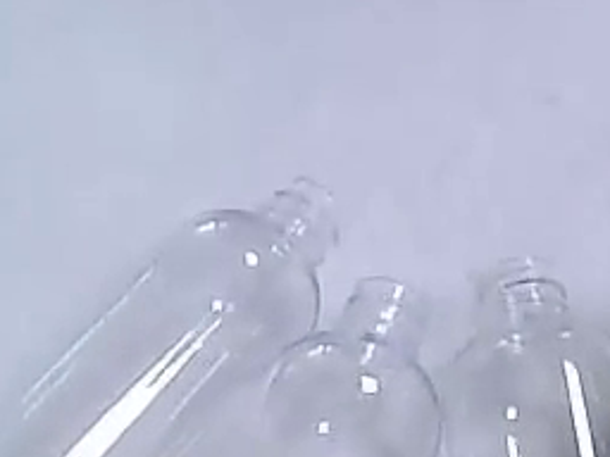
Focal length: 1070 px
[INFO] the bottles seen at (351, 415) vs pixel (451, 44) farther: Pixel (451, 44).
[INFO] pixel (89, 305) camera distance: 29 cm.
[INFO] spatial distance the bottles seen at (351, 415) to pixel (84, 308): 8 cm.
